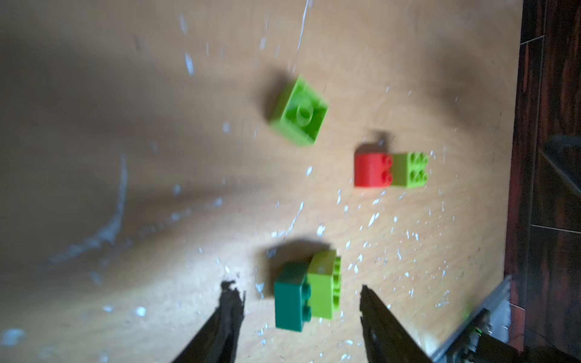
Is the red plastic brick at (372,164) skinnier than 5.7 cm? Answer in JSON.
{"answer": true}
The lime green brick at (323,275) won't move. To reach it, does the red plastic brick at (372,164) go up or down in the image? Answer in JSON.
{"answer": "down"}
